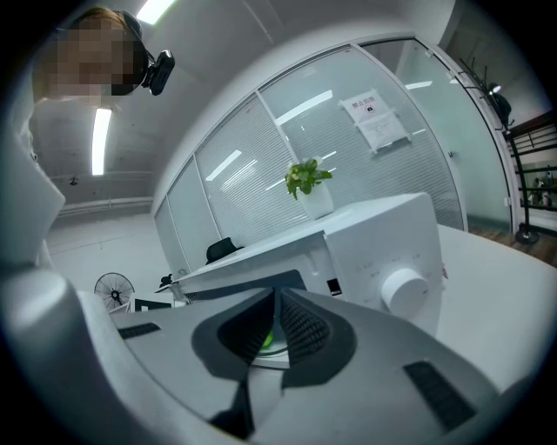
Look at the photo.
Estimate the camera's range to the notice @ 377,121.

roughly 0.673 m

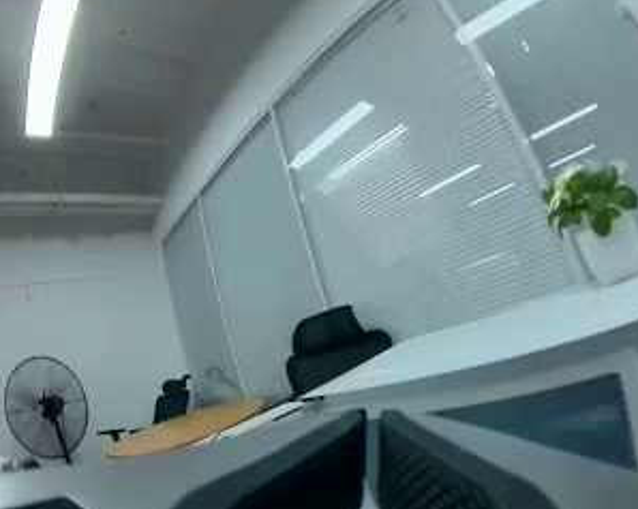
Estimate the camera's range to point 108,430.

roughly 2.437 m

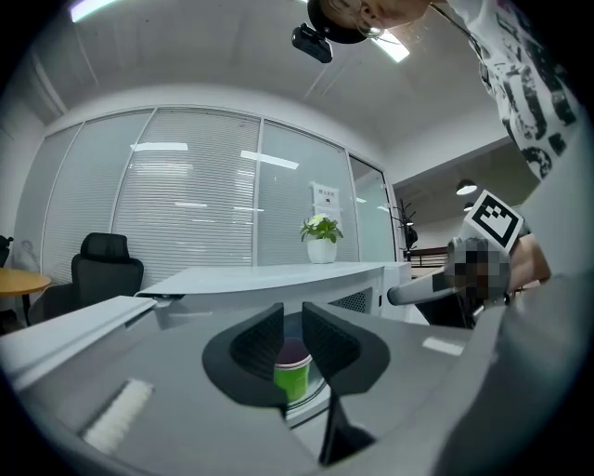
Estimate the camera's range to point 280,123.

roughly 1.222 m

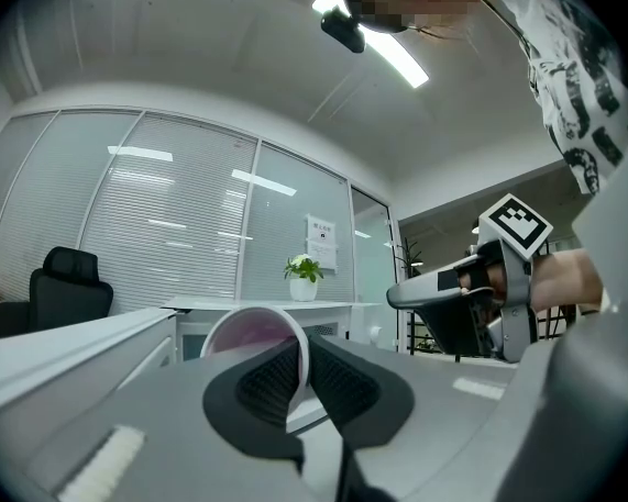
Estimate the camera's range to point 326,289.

roughly 1.417 m

